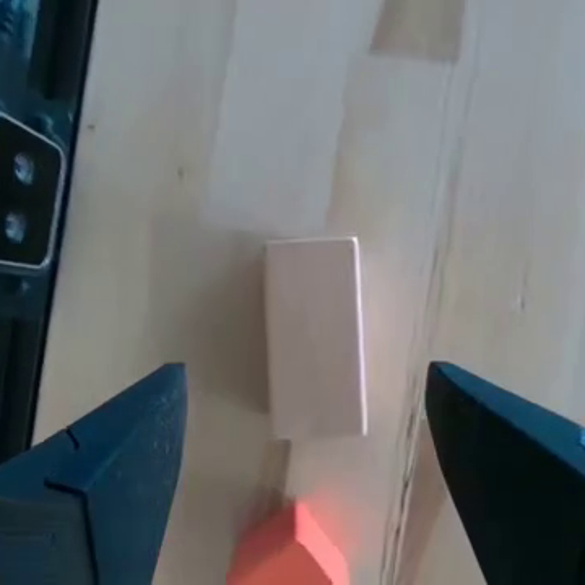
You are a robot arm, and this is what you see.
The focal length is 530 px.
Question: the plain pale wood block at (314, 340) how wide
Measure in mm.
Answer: 29

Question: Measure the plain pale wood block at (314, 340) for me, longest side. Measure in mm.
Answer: 61

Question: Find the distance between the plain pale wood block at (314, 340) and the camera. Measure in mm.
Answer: 165

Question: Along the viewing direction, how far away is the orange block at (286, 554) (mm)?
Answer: 159

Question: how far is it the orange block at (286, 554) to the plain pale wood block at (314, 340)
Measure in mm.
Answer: 65

